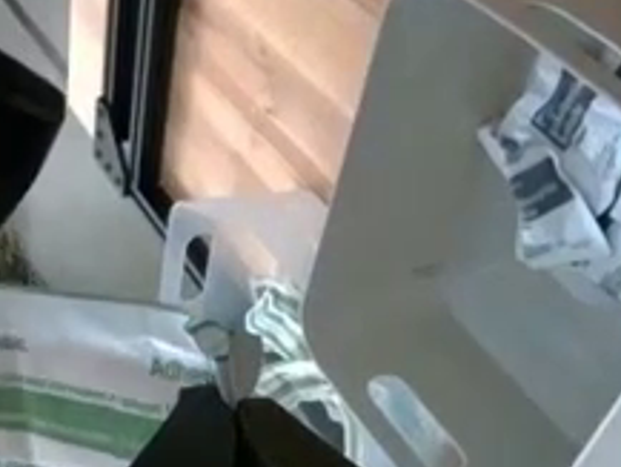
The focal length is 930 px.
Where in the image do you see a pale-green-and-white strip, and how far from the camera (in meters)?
(61, 402), 0.123 meters

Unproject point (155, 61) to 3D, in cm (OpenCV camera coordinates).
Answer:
(-11.2, -12.2, 66.0)

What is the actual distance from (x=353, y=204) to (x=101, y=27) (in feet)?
1.315

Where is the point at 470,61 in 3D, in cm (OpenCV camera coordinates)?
(6.0, -6.6, 37.7)

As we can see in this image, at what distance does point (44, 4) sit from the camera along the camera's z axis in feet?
10.280

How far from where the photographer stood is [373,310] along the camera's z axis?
449mm

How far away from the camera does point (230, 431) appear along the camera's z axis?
91mm

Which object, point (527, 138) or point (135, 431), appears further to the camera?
point (527, 138)

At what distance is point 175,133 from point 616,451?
451 mm

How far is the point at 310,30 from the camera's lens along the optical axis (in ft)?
1.706

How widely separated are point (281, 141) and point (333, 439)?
18.0cm

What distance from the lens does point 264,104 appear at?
1.898 feet

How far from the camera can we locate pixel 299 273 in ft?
1.770

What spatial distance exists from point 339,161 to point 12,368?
0.411 metres

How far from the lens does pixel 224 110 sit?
24.48 inches

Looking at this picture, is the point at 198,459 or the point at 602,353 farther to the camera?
the point at 602,353

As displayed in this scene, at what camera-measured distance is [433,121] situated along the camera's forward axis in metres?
0.390

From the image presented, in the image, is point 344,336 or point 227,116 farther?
point 227,116
